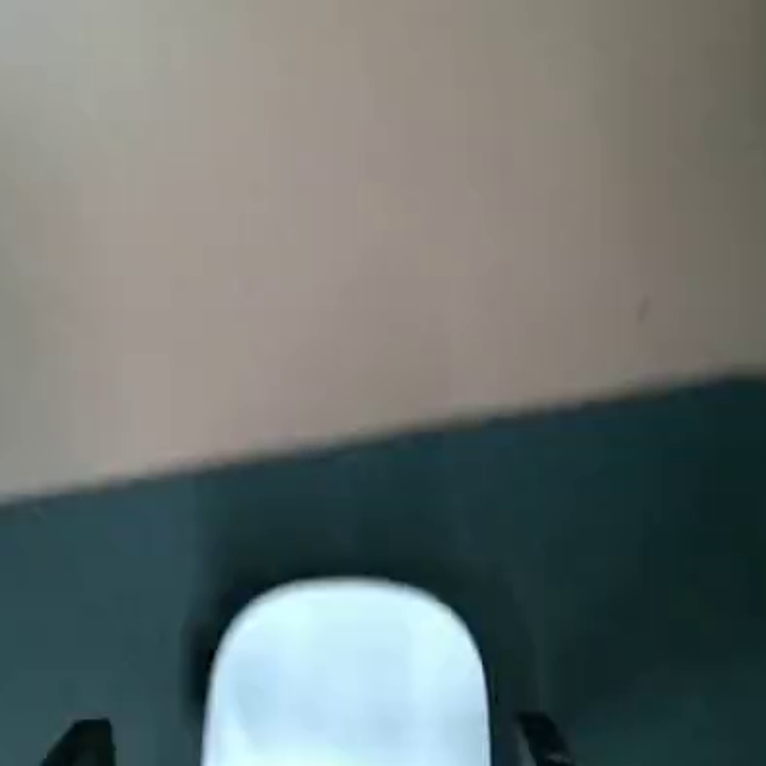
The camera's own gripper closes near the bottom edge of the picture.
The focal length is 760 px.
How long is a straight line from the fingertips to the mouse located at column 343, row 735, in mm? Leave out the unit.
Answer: 16
